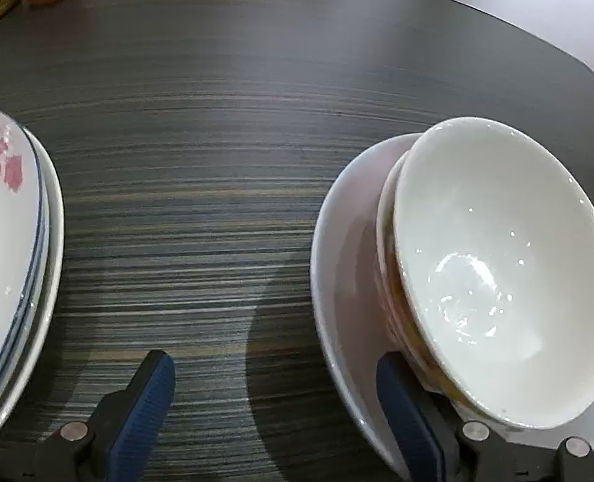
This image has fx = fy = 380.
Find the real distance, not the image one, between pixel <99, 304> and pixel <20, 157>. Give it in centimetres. About 7 cm.
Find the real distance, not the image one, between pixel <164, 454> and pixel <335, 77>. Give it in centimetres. About 25 cm.
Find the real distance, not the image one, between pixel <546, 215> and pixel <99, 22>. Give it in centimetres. About 34 cm.
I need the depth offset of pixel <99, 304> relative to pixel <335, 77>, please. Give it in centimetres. -11 cm, approximately.
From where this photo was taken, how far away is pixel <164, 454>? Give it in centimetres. Close to 12 cm.
